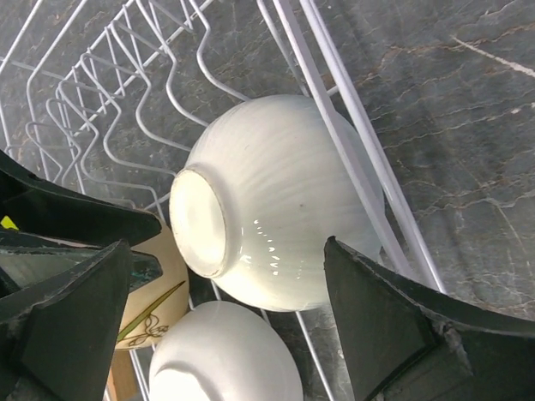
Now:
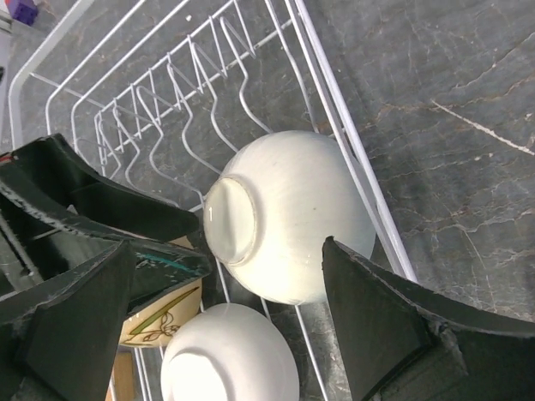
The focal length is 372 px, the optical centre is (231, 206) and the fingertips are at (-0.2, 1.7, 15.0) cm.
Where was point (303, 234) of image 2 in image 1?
[291, 238]
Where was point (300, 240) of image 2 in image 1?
[287, 246]
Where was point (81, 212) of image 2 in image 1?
[17, 223]
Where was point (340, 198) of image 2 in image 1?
[330, 185]
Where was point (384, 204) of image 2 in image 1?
[391, 179]
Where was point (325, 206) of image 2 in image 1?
[313, 199]
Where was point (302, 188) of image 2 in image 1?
[282, 177]
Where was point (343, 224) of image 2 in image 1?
[337, 219]
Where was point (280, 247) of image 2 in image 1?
[263, 256]
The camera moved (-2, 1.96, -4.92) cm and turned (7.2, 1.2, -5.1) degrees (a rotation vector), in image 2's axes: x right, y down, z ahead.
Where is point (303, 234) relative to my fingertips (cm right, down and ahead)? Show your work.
In image 1: (291, 238)
Lens distortion: small
Without the rotation = (291, 238) rotated by (-7.2, -1.2, 5.1) degrees = (279, 291)
Shift in y = 291 - 234 = 57 px
Pixels from centre = 291 - 206 = 85 px
Depth = (focal length * move down - pixels from centre * move ahead) / shift = (372 * 1.96 - 85 * (-4.92)) / 57 = (729.12 - (-418.2)) / 57 = 1147.32 / 57 = 20.1 cm
Right of the camera = (x - centre x) * depth / focal length = (303 - 231) * 20.1 / 372 = 3.9 cm
Down from the camera = (y - centre y) * depth / focal length = (234 - 206) * 20.1 / 372 = 1.5 cm
Offset = (right, down, depth) - fingertips = (3.9, 1.5, 20.1) - (-0.2, 1.7, 15.0) = (4.1, -0.2, 5.1) cm
Between the fingers? no
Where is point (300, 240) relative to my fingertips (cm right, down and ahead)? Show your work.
In image 1: (287, 246)
Lens distortion: small
Without the rotation = (287, 246) rotated by (-7.2, -1.2, 5.1) degrees = (274, 299)
Shift in y = 299 - 240 = 59 px
Pixels from centre = 299 - 206 = 93 px
Depth = (focal length * move down - pixels from centre * move ahead) / shift = (372 * 1.96 - 93 * (-4.92)) / 59 = (729.12 - (-457.56)) / 59 = 1186.68 / 59 = 20.1 cm
Right of the camera = (x - centre x) * depth / focal length = (300 - 231) * 20.1 / 372 = 3.7 cm
Down from the camera = (y - centre y) * depth / focal length = (240 - 206) * 20.1 / 372 = 1.8 cm
Offset = (right, down, depth) - fingertips = (3.7, 1.8, 20.1) - (-0.2, 1.7, 15.0) = (3.9, 0.1, 5.1) cm
Between the fingers? no
